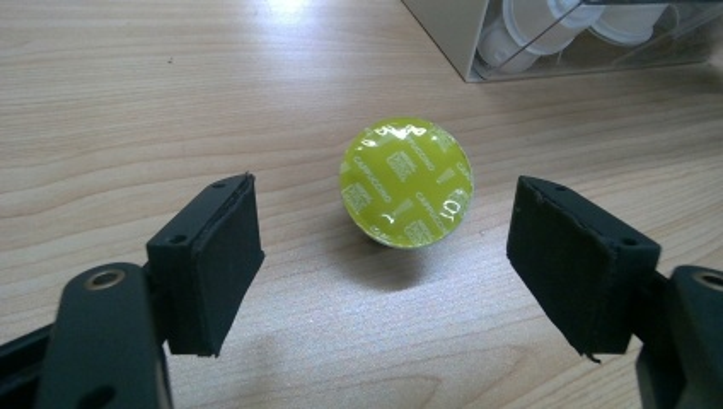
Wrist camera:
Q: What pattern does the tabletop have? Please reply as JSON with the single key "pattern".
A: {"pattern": "wood grain"}
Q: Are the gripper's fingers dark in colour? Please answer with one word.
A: Yes
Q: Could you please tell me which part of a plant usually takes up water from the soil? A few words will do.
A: The roots
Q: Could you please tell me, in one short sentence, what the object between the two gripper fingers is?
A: It is a coffee capsule with a shiny yellow-green lid marked "CAPPUCCINO".
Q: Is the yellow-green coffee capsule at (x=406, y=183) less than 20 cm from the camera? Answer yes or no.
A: Yes
